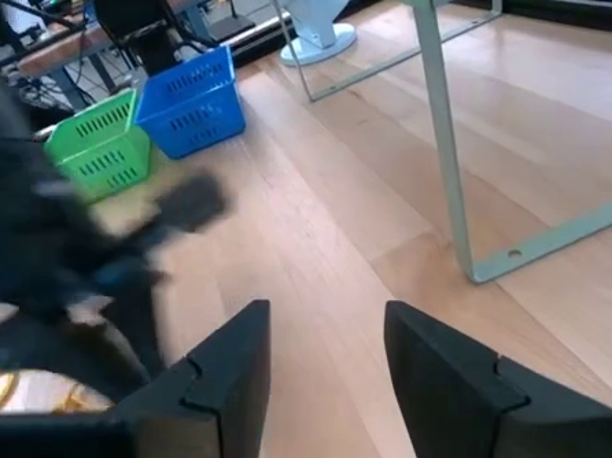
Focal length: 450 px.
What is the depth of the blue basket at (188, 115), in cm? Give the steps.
Actual span ≈ 10.2 cm
Opposite edges: (142, 127), (235, 88)
Span in pixels = √((235 − 142)² + (127 − 88)²) = 101 px
Distance = focal length × actual span / span in pixels = 450 × 10.2 / 101 = 45.4 cm
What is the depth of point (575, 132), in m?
0.297
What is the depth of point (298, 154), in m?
0.404
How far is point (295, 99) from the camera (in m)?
0.499
